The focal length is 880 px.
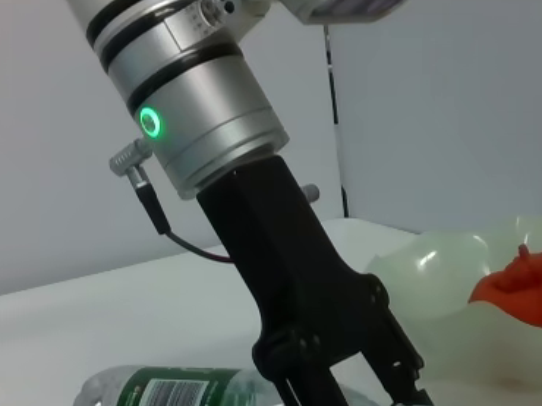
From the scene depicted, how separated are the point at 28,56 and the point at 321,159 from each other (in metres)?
0.315

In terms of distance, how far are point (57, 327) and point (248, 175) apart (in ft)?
1.383

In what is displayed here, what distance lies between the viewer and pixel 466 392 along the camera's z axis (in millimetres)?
498

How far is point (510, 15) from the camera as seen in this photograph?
2.296 ft

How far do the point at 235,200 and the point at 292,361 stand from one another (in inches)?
2.59

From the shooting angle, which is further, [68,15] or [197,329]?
[68,15]

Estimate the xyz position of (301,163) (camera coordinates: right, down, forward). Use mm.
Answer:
(33, -43, 963)

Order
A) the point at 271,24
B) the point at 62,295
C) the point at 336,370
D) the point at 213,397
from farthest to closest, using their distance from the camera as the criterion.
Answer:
the point at 271,24 > the point at 62,295 > the point at 336,370 > the point at 213,397

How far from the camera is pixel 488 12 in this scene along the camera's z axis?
28.43 inches

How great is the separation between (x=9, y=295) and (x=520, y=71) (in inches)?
19.42

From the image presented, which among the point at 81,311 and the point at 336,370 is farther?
the point at 81,311

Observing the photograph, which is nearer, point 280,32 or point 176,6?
point 176,6

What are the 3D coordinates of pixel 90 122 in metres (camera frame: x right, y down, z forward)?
(-0.172, -0.076, 0.875)

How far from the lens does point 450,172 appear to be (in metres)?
0.808

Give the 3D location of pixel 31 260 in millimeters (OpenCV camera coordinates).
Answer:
(-230, 56, 876)

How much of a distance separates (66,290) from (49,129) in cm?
15.6

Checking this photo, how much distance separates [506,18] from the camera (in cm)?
70.4

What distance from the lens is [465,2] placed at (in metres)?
0.744

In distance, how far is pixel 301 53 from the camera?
0.942 m

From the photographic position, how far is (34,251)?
2.872ft

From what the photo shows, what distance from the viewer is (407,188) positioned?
2.870 feet

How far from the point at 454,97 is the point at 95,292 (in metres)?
0.363

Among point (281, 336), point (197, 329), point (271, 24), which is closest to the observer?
point (281, 336)
